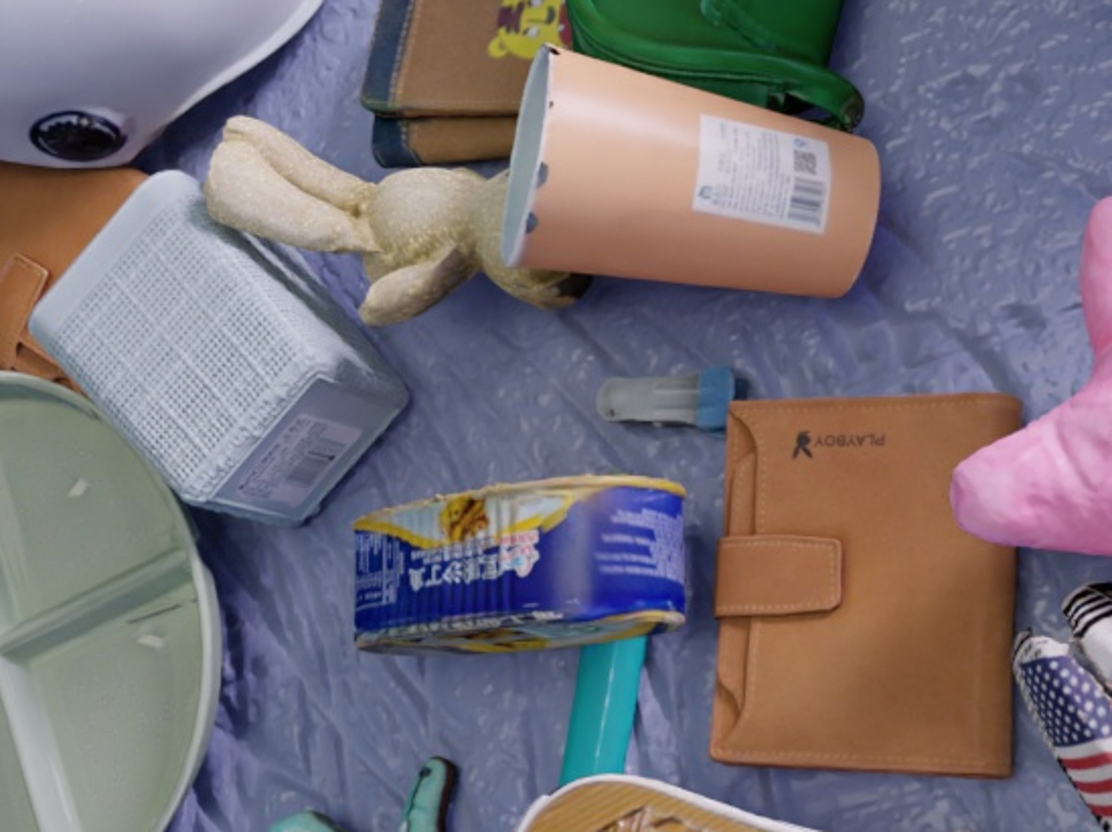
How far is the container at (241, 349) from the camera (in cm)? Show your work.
Endpoints: (95, 234), (342, 480)
True span ≈ 13.9 cm
Apparent span = sqrt((342 - 95)^2 + (480 - 234)^2) = 349 px
Focal length ≈ 1860 px
Depth = focal length * true span / apparent span = 1860 * 13.9 / 349 = 74.1 cm
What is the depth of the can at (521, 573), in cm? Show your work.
Endpoints: (354, 578), (688, 553)
True span ≈ 12.0 cm
Apparent span = sqrt((688 - 354)^2 + (578 - 553)^2) = 335 px
Depth = focal length * true span / apparent span = 1860 * 12.0 / 335 = 66.6 cm
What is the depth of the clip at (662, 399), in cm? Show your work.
Endpoints: (597, 394), (741, 394)
True span ≈ 5.4 cm
Apparent span = 741 - 597 = 144 px
Depth = focal length * true span / apparent span = 1860 * 5.4 / 144 = 69.8 cm
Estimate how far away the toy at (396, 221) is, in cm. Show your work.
Endpoints: (204, 198), (588, 282)
True span ≈ 15.1 cm
Apparent span = sqrt((588 - 204)^2 + (282 - 198)^2) = 393 px
Depth = focal length * true span / apparent span = 1860 * 15.1 / 393 = 71.5 cm
